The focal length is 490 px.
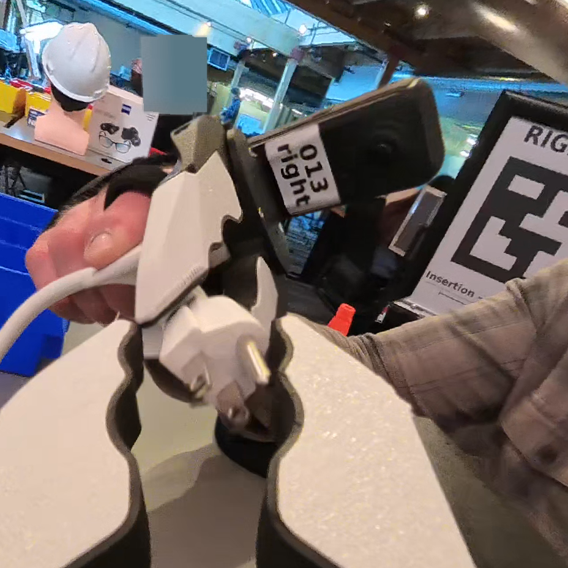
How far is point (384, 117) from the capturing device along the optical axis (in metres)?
0.239

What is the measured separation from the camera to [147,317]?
128mm

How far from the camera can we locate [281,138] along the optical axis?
0.260 m

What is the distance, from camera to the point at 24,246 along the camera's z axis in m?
0.551

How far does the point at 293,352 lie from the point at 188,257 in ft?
0.168

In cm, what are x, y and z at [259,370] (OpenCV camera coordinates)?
(-0.7, 2.3, 12.4)

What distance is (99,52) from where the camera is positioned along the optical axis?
5.309 feet

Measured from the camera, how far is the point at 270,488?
74mm

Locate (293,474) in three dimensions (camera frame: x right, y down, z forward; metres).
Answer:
(0.001, 0.031, 0.077)

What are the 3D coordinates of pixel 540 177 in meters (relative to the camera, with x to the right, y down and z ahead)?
(0.326, -0.127, 0.745)

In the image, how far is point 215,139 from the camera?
0.212 m

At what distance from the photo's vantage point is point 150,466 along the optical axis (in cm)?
37.3

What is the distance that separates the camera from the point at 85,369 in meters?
0.097
